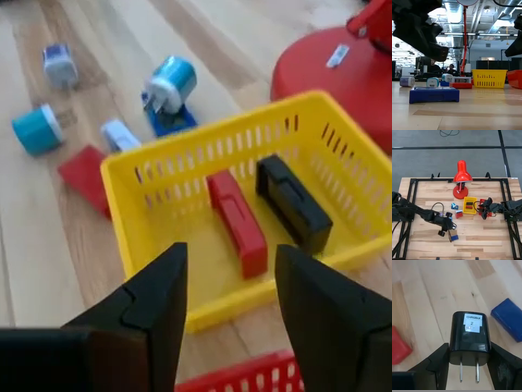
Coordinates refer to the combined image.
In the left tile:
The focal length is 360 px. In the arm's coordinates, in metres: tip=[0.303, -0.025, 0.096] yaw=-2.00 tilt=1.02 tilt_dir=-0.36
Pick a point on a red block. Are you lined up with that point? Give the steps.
Red block: pixel (239, 222)
Where the gripper would land if lowered vertically: (242, 353)
Offset right in the picture ≈ 0.003 m
Offset up in the picture ≈ 0.062 m
Picture right, in the arm's axes = (cos(yaw), sin(yaw)) = (cos(-2.00), sin(-2.00)) = (-0.416, -0.909)
Picture up, in the arm's axes = (-sin(yaw), cos(yaw)) = (0.909, -0.416)
Move = offset right × picture right + offset up × picture up = 0.003 × (-0.416, -0.909) + 0.062 × (0.909, -0.416) = (0.055, -0.029) m
Goal = tip + move = (0.303, -0.025) + (0.055, -0.029) = (0.358, -0.054) m
Distance to move = √(0.055² + (-0.029)²) = 0.062 m
Lined up (within 0.02 m)? 0.062 ≥ 0.02, so no
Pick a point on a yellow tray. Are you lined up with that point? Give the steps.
Yellow tray: pixel (288, 123)
Where the gripper would land if lowered vertically: (242, 353)
Offset right in the picture ≈ 0.040 m
Offset up in the picture ≈ 0.135 m
Picture right, in the arm's axes = (cos(yaw), sin(yaw)) = (cos(-2.00), sin(-2.00)) = (-0.416, -0.909)
Picture up, in the arm's axes = (-sin(yaw), cos(yaw)) = (0.909, -0.416)
Move = offset right × picture right + offset up × picture up = 0.040 × (-0.416, -0.909) + 0.135 × (0.909, -0.416) = (0.106, -0.093) m
Goal = tip + move = (0.303, -0.025) + (0.106, -0.093) = (0.409, -0.118) m
Distance to move = √(0.106² + (-0.093)²) = 0.141 m
Lined up (within 0.02 m)? 0.141 ≥ 0.02, so no
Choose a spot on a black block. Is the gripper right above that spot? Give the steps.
Black block: pixel (293, 202)
Where the gripper would land if lowered vertically: (242, 353)
Offset right in the picture ≈ 0.036 m
Offset up in the picture ≈ 0.075 m
Picture right, in the arm's axes = (cos(yaw), sin(yaw)) = (cos(-2.00), sin(-2.00)) = (-0.416, -0.909)
Picture up, in the arm's axes = (-sin(yaw), cos(yaw)) = (0.909, -0.416)
Move = offset right × picture right + offset up × picture up = 0.036 × (-0.416, -0.909) + 0.075 × (0.909, -0.416) = (0.053, -0.064) m
Goal = tip + move = (0.303, -0.025) + (0.053, -0.064) = (0.356, -0.089) m
Distance to move = √(0.053² + (-0.064)²) = 0.083 m
Lined up (within 0.02 m)? 0.083 ≥ 0.02, so no
